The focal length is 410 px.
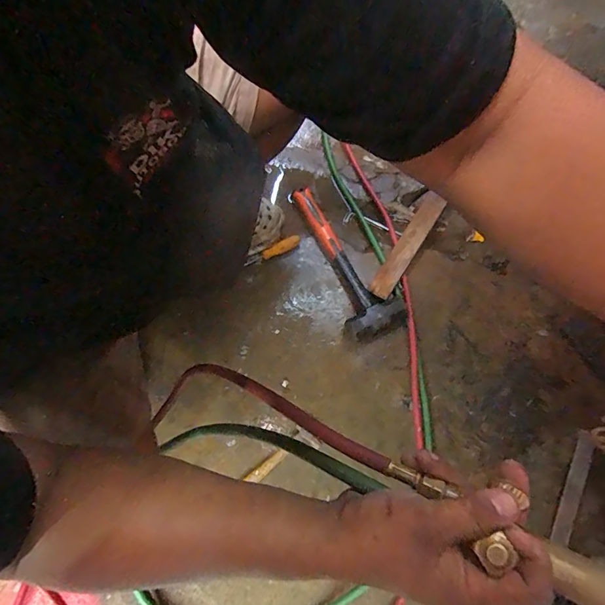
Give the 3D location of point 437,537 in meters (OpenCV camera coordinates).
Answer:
(0.086, 0.151, 0.265)

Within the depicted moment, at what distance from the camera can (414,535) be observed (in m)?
0.267

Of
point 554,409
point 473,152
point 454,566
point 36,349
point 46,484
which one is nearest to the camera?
point 473,152

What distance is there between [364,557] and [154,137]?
310mm

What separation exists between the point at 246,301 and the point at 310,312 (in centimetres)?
13.2

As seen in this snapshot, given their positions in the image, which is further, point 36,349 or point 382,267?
point 382,267

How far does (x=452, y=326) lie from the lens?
0.856m

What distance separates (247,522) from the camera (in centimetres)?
30.8

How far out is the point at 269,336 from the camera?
827 millimetres

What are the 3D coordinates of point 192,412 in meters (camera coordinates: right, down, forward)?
(-0.201, 0.201, 0.757)

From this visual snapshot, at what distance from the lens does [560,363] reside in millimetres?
838

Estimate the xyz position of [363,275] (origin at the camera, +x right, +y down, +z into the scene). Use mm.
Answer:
(128, -56, 866)

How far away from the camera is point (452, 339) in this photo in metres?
0.847

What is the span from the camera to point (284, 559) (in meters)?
0.296

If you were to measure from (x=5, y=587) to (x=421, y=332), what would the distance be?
0.826 meters

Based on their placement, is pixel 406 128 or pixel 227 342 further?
pixel 227 342

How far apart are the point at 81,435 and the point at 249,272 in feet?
1.706

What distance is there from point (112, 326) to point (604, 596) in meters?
0.468

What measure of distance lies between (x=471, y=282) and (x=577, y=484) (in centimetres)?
41.9

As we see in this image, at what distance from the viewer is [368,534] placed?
0.916ft

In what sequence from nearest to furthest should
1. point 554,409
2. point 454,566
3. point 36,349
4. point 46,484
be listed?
point 454,566, point 46,484, point 36,349, point 554,409

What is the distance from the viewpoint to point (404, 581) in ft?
0.886

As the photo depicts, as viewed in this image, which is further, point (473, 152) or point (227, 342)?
point (227, 342)
